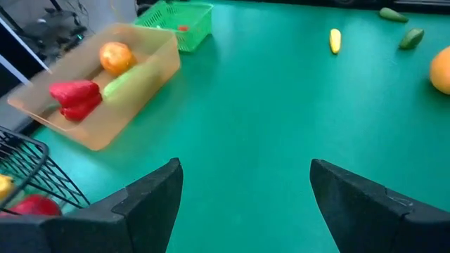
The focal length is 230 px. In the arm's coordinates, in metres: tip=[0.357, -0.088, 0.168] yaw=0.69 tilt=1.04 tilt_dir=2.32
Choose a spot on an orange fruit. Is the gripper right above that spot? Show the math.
Orange fruit: at (117, 59)
Going straight down, the gripper lands at: (254, 248)
Error right in the image ≈ -0.232 m
Error up in the image ≈ 0.317 m
Image right, in the arm's axes = (cos(yaw), sin(yaw)) = (cos(0.69), sin(0.69)) = (0.771, 0.637)
Image up, in the arm's axes = (-sin(yaw), cos(yaw)) = (-0.637, 0.771)
Move = error right × image right + error up × image up = -0.232 × (0.771, 0.637) + 0.317 × (-0.637, 0.771) = (-0.381, 0.097) m
New position = tip + move = (0.357, -0.088) + (-0.381, 0.097) = (-0.024, 0.009) m
Length of the move = √((-0.381)² + 0.097²) = 0.393 m
Lined up (within 0.02 m)? 0.393 ≥ 0.02, so no
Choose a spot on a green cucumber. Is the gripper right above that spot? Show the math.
Green cucumber: at (413, 37)
Going straight down, the gripper lands at: (254, 248)
Error right in the image ≈ 0.291 m
Error up in the image ≈ 0.304 m
Image right, in the arm's axes = (cos(yaw), sin(yaw)) = (cos(0.69), sin(0.69)) = (0.771, 0.637)
Image up, in the arm's axes = (-sin(yaw), cos(yaw)) = (-0.637, 0.771)
Move = error right × image right + error up × image up = 0.291 × (0.771, 0.637) + 0.304 × (-0.637, 0.771) = (0.031, 0.420) m
New position = tip + move = (0.357, -0.088) + (0.031, 0.420) = (0.388, 0.332) m
Length of the move = √(0.031² + 0.420²) = 0.421 m
Lined up (within 0.02 m)? 0.421 ≥ 0.02, so no
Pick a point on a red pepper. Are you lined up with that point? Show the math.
Red pepper: at (71, 92)
Going straight down, the gripper lands at: (254, 248)
Error right in the image ≈ -0.279 m
Error up in the image ≈ 0.224 m
Image right, in the arm's axes = (cos(yaw), sin(yaw)) = (cos(0.69), sin(0.69)) = (0.771, 0.637)
Image up, in the arm's axes = (-sin(yaw), cos(yaw)) = (-0.637, 0.771)
Move = error right × image right + error up × image up = -0.279 × (0.771, 0.637) + 0.224 × (-0.637, 0.771) = (-0.358, -0.005) m
New position = tip + move = (0.357, -0.088) + (-0.358, -0.005) = (-0.001, -0.093) m
Length of the move = √((-0.358)² + (-0.005)²) = 0.358 m
Lined up (within 0.02 m)? 0.358 ≥ 0.02, so no
